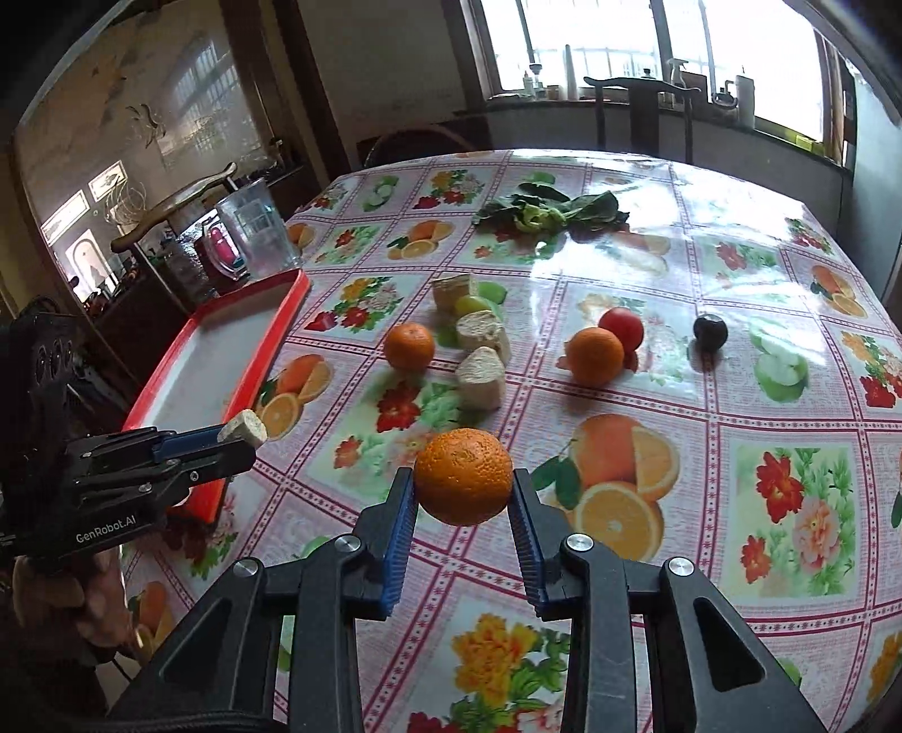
Q1. Which side is the red tomato at pixel [621, 322] on compared to the green fruit at pixel [468, 304] in the image, right or left? Answer in JSON.
A1. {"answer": "right"}

Q2. Which way must the red-rimmed white tray at pixel [214, 367] move to reach the red tomato at pixel [621, 322], left or right? Answer in JSON.
A2. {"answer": "right"}

Q3. To place the red tomato at pixel [621, 322] at the orange at pixel [461, 472], would a person move it down or up in the picture? Answer in JSON.
A3. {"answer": "down"}

Q4. Quick one: in the image, is the green fruit at pixel [468, 304] down or up from the orange at pixel [461, 472]? Answer in JSON.
A4. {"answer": "up"}

Q5. In the picture, would the red-rimmed white tray at pixel [214, 367] be moved right or left to get to the orange at pixel [461, 472]? Answer in JSON.
A5. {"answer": "right"}

